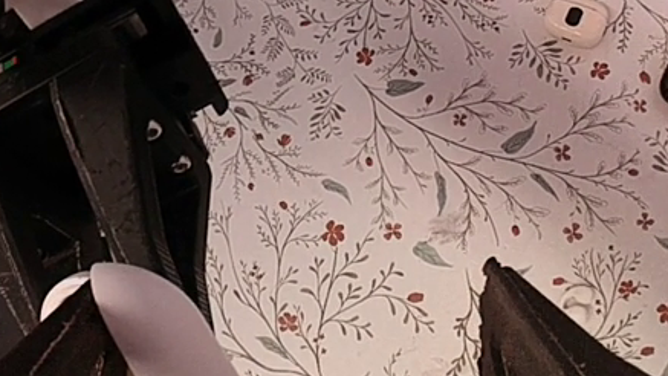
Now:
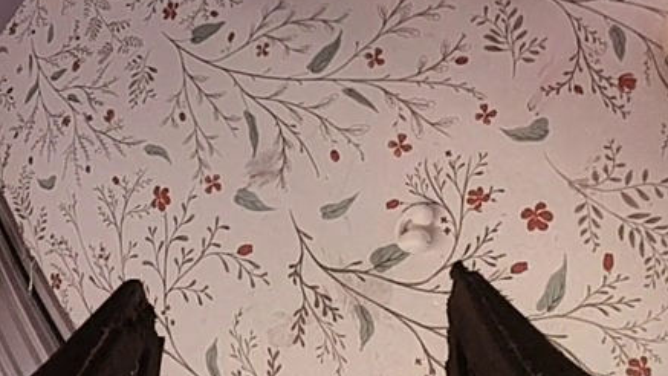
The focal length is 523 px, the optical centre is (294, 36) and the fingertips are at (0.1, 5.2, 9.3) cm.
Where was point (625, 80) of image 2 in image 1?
out of view
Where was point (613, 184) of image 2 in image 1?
out of view
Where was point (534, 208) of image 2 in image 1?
[667, 305]
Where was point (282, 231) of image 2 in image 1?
[455, 287]
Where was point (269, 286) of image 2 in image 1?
[433, 334]
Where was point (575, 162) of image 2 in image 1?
out of view
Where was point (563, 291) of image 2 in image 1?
out of view
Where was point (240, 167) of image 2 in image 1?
[424, 222]
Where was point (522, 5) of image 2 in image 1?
out of view
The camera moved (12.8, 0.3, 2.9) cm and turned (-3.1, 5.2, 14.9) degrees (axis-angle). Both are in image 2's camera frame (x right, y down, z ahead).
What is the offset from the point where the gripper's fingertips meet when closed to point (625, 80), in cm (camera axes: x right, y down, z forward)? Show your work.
Same point in image 1: out of view, so can't triangulate
Estimated depth: about 25.9 cm
Right of the camera: about 19.1 cm
Down from the camera: about 2.5 cm
Offset = (right, down, depth) - fingertips = (19.1, 2.5, 25.9) - (0.1, 5.2, 9.3) = (19.0, -2.7, 16.6) cm
Is that point where the fingertips would close? no
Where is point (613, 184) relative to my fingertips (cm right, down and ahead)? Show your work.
Same point in image 1: out of view, so can't triangulate
Estimated depth: about 23.8 cm
Right of the camera: about 17.2 cm
Down from the camera: about 8.0 cm
Offset = (right, down, depth) - fingertips = (17.2, 8.0, 23.8) - (0.1, 5.2, 9.3) = (17.1, 2.8, 14.5) cm
Is that point where the fingertips would close? no
